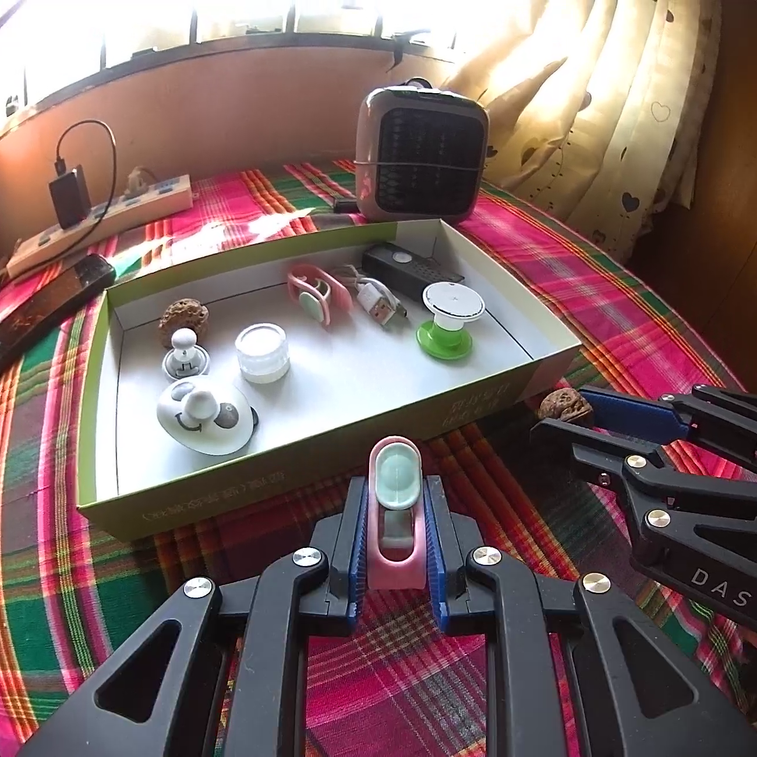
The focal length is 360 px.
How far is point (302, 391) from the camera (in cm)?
17.3
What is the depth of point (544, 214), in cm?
41.5
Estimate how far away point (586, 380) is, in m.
0.208
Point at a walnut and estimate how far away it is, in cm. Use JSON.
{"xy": [188, 314], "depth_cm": 16.3}
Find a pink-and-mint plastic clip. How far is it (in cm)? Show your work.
Location: (395, 469)
Opposite edges: (367, 512), (423, 512)
Apparent span = 423 - 367 = 56 px
True span ≈ 1.7 cm
Distance from the camera = focal length × true span / apparent span = 360 × 1.7 / 56 = 10.9 cm
